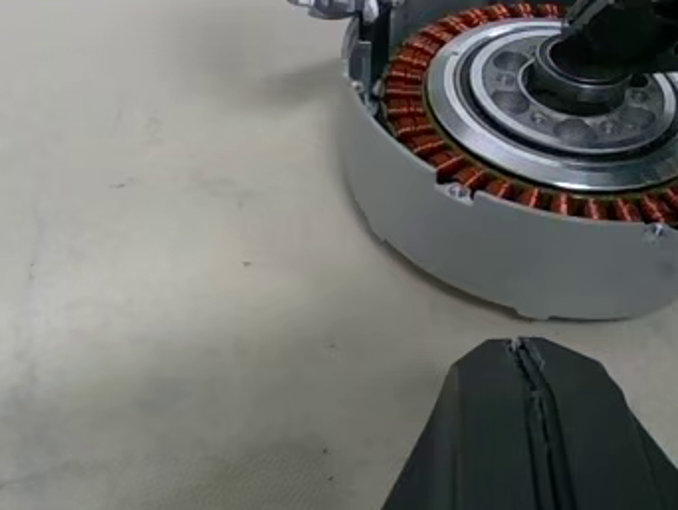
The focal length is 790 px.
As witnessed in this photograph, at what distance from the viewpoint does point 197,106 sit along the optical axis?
0.622 ft

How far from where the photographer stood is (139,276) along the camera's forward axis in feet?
0.498

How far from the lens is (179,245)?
0.517 ft

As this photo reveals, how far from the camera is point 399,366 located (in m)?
0.136

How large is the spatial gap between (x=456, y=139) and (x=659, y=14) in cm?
4.3

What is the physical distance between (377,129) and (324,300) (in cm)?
3.3

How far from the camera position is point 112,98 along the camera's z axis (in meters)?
0.192

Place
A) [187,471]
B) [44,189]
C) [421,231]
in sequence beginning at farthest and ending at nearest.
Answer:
[44,189]
[421,231]
[187,471]

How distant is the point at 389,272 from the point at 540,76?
5.0cm

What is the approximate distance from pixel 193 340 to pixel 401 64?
0.071m

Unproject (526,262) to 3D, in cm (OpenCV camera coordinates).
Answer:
(3.2, 0.1, 13.4)

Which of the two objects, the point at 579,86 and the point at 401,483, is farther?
the point at 579,86

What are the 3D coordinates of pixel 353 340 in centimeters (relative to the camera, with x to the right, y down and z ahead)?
(0.3, 1.5, 14.0)

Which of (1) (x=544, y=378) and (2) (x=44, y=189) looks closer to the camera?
(1) (x=544, y=378)

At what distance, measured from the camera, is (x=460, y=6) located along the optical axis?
7.24 inches

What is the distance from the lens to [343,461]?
122mm

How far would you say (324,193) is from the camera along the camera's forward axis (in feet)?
0.554

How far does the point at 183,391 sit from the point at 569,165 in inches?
3.09

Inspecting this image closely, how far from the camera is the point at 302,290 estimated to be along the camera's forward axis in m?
0.149

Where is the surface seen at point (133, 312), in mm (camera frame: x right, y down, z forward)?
(-36, 10, 146)

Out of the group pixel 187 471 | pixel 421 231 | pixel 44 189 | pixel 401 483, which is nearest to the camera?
pixel 401 483

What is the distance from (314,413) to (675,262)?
0.067m
